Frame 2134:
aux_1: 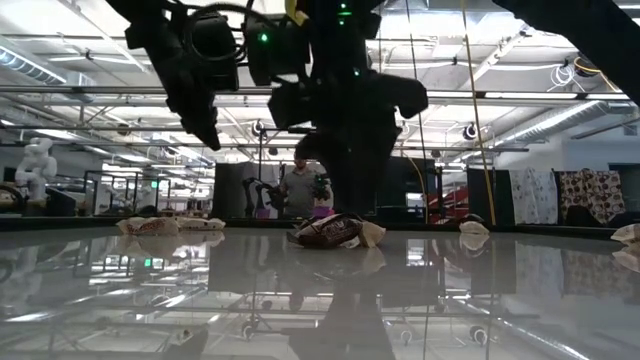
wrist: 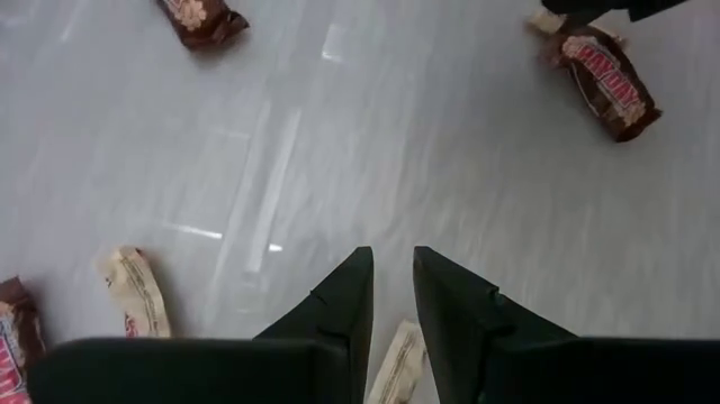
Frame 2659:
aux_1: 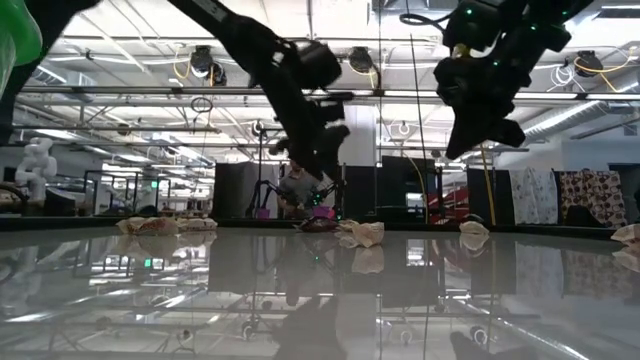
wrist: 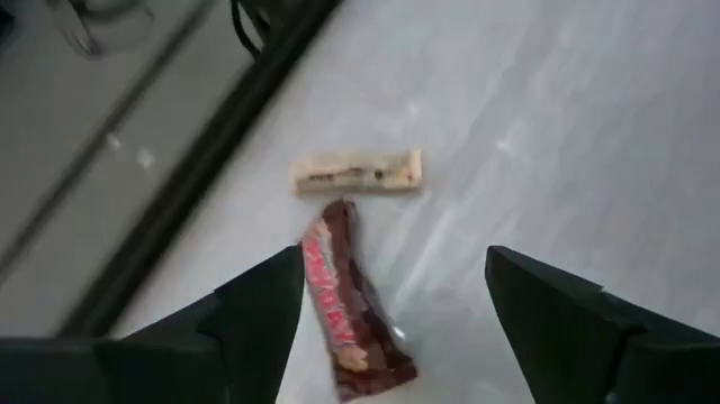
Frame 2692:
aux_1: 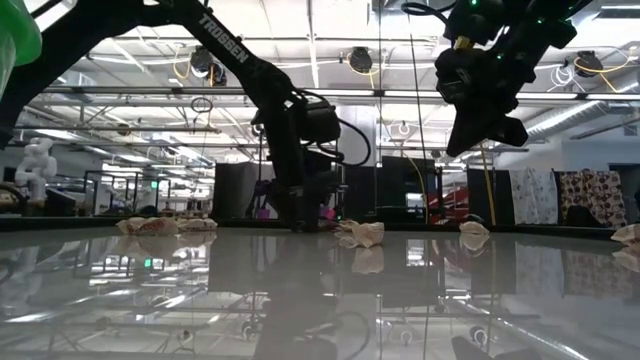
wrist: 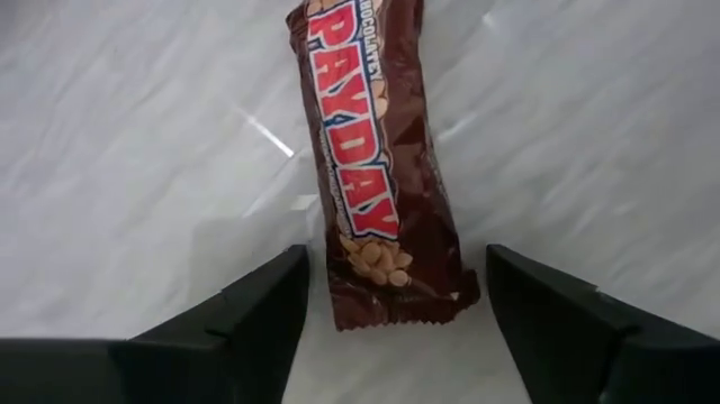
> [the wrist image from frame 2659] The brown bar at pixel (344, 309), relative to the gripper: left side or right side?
Left
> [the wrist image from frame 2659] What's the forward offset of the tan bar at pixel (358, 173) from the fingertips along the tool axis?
10.1 centimeters
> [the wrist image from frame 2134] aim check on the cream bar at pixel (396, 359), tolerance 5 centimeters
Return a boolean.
False
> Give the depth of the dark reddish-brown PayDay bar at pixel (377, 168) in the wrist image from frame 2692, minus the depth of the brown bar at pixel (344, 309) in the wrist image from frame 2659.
-10.0 centimeters
